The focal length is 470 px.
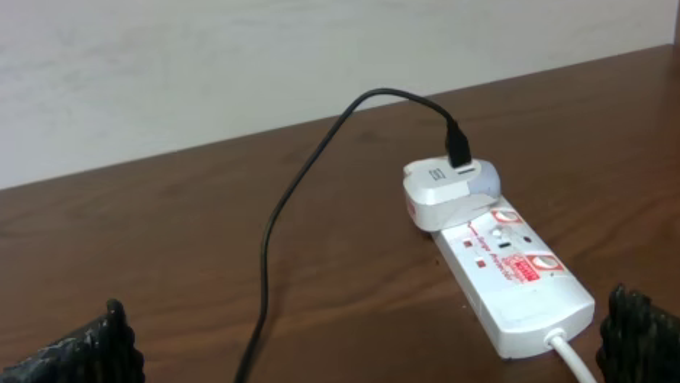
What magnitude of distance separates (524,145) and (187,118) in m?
0.404

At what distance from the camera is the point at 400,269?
359 mm

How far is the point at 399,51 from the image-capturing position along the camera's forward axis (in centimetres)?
59.6

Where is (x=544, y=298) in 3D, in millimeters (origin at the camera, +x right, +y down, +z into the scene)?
(122, 63, 276)

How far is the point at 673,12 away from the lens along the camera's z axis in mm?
619

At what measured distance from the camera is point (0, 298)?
423mm

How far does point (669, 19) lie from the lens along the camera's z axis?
623mm

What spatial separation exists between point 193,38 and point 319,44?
0.149 m

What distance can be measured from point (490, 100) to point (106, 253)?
46.4 cm

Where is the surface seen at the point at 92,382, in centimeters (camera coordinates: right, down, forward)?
(-4.2, 3.3, 8.2)

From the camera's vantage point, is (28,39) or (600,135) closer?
(600,135)

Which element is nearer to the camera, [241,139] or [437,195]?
[437,195]

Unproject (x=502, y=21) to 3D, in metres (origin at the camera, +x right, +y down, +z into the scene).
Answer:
(0.210, -0.221, 0.593)

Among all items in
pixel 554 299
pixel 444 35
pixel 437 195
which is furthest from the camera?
pixel 444 35

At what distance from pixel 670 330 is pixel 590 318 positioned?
0.229 m

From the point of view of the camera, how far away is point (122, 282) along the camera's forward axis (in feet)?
1.346

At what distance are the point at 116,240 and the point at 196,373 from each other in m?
0.211

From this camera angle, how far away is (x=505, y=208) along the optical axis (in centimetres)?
36.1

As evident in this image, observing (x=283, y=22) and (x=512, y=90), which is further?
(x=512, y=90)

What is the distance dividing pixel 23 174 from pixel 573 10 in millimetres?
739

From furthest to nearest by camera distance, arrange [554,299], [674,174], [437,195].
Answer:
1. [674,174]
2. [437,195]
3. [554,299]

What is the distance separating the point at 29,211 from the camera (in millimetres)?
554

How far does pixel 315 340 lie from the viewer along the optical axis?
31.8 centimetres
